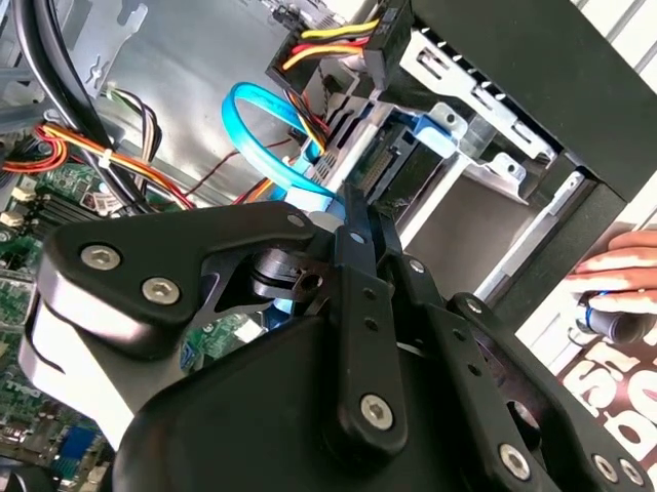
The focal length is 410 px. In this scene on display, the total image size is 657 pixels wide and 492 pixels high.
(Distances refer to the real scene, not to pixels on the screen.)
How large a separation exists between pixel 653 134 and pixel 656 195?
0.286 m

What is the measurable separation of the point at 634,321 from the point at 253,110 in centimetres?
38.4

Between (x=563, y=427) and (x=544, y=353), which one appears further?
(x=544, y=353)

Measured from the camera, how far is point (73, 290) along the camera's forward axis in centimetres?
6.5

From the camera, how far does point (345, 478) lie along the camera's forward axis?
60 millimetres

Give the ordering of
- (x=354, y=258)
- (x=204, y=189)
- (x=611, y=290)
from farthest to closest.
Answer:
(x=611, y=290) > (x=204, y=189) > (x=354, y=258)

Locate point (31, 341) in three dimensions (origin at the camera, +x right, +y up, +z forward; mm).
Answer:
(-56, -19, 76)

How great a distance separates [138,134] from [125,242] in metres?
0.243

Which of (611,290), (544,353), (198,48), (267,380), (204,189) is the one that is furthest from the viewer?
(544,353)

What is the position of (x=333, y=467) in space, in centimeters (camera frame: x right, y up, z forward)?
(0.1, -3.4, 6.0)

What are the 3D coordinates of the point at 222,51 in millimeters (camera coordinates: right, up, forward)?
(-72, 132, 277)

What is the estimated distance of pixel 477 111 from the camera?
14.8 cm

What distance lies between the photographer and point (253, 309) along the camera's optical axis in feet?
0.367

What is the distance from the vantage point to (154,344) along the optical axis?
0.068 metres

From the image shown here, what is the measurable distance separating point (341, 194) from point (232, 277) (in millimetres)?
64

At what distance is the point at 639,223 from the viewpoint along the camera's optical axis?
0.389m

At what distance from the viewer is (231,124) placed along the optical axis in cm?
15.4

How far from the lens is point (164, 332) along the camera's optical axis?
67 millimetres

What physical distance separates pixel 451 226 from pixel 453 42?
0.143 meters

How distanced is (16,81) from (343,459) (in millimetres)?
251

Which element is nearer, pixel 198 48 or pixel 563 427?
pixel 563 427

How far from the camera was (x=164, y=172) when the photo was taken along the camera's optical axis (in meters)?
0.302

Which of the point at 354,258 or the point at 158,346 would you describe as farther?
the point at 354,258
